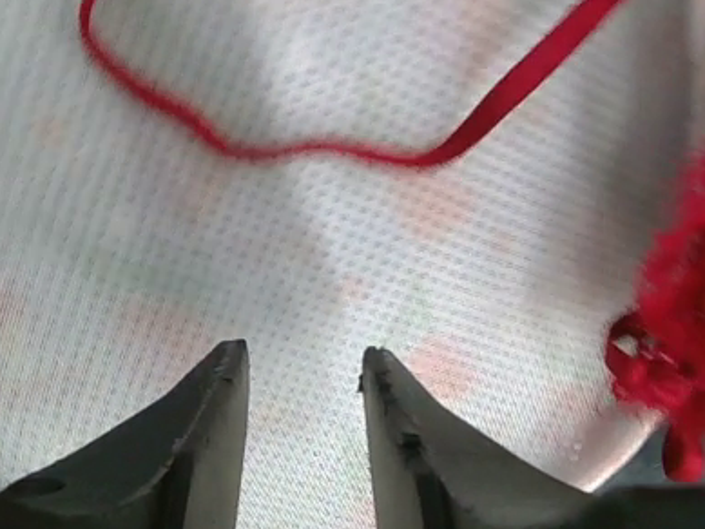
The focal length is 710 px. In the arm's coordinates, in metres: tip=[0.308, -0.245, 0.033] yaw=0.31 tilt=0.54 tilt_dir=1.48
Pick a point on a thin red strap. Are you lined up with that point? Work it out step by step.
Thin red strap: pixel (278, 151)
Going straight down, the gripper lands at: (287, 320)
Gap right in the image ≈ -0.003 m
Gap up in the image ≈ 0.041 m
Image right, in the arm's axes = (cos(yaw), sin(yaw)) = (cos(0.31), sin(0.31)) = (0.952, 0.305)
Image up, in the arm's axes = (-sin(yaw), cos(yaw)) = (-0.305, 0.952)
Move = gap right · image right + gap up · image up = -0.003 · (0.952, 0.305) + 0.041 · (-0.305, 0.952) = (-0.015, 0.038) m
Target = tip + move = (0.308, -0.245) + (-0.015, 0.038) = (0.293, -0.207) m
Length of the move = √((-0.015)² + 0.038²) = 0.041 m
Lined up (within 0.02 m)? 0.041 ≥ 0.02, so no
